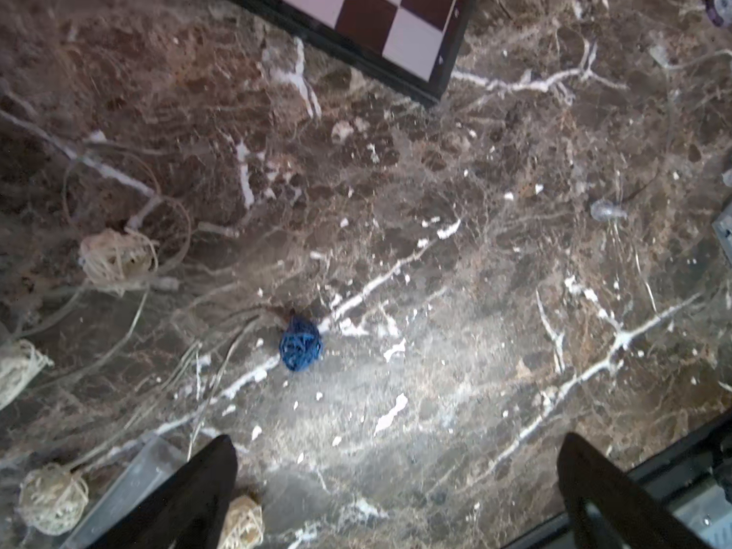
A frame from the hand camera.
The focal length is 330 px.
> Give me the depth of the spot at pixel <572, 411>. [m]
That's 0.272 metres.
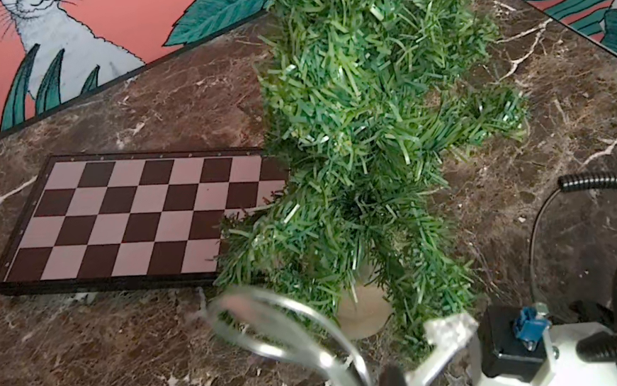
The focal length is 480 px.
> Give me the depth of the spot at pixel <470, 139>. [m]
That's 0.283 metres.
